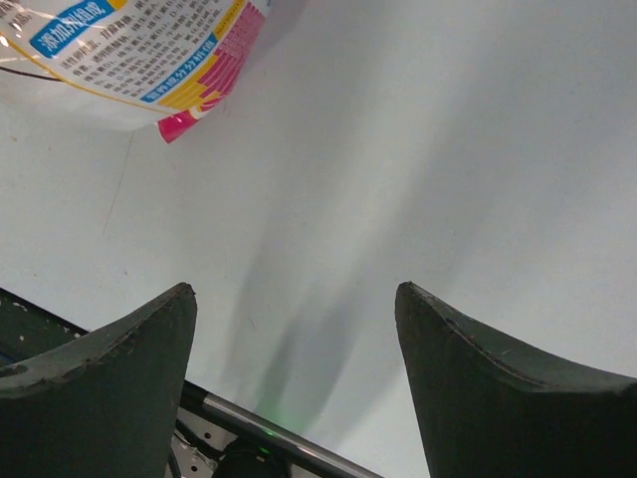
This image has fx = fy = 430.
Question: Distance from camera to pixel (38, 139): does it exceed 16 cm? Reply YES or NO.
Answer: YES.

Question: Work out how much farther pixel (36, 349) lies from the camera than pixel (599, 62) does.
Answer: Roughly 11.1 cm farther from the camera.

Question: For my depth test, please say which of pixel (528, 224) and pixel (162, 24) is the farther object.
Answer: Pixel (528, 224), I'd say.

